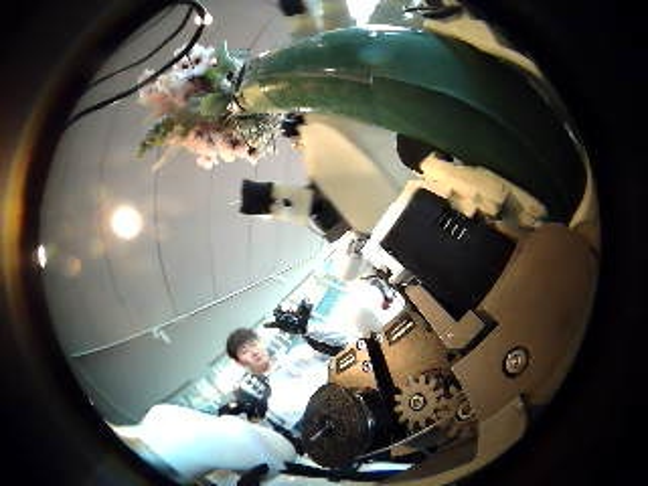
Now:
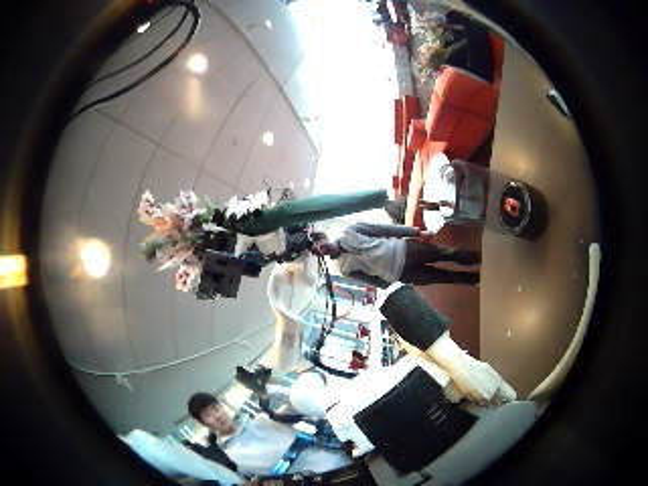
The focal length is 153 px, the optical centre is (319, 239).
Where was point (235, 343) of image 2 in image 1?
[271, 278]
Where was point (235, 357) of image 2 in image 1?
[271, 294]
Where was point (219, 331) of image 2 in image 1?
[256, 266]
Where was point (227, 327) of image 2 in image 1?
[264, 262]
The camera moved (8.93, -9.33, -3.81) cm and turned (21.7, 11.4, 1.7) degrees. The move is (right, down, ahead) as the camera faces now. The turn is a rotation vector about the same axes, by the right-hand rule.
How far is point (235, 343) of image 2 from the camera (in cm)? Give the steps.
In image 1: (271, 278)
Lens distortion: too large to triangulate
Depth: about 194.0 cm
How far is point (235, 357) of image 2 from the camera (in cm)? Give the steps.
In image 1: (271, 294)
Lens distortion: too large to triangulate
Depth: about 188.4 cm
